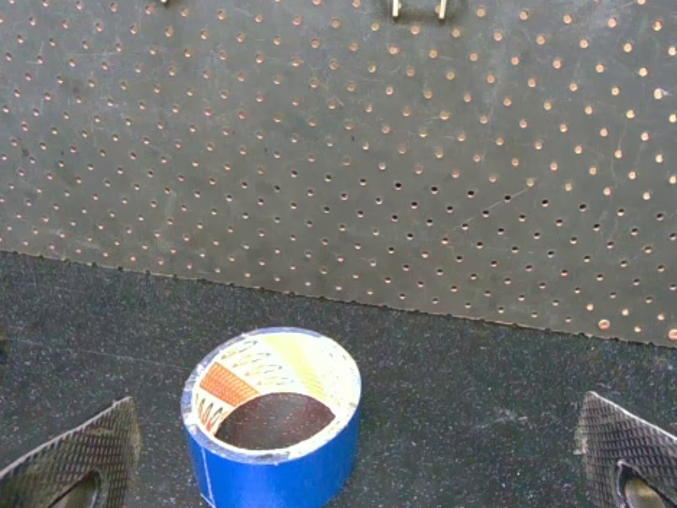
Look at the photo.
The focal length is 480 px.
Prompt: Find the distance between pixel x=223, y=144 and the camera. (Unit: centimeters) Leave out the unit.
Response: 35.4

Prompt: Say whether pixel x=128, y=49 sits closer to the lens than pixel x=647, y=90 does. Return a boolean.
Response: False

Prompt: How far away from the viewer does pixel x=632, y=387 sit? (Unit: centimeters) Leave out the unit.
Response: 31.2

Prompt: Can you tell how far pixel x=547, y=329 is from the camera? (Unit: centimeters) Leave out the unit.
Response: 36.3

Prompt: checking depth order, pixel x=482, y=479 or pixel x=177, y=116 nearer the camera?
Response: pixel x=482, y=479

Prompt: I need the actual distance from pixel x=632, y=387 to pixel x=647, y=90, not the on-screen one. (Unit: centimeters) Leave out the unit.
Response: 19.4

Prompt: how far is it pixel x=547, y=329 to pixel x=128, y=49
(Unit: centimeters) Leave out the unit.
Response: 37.2

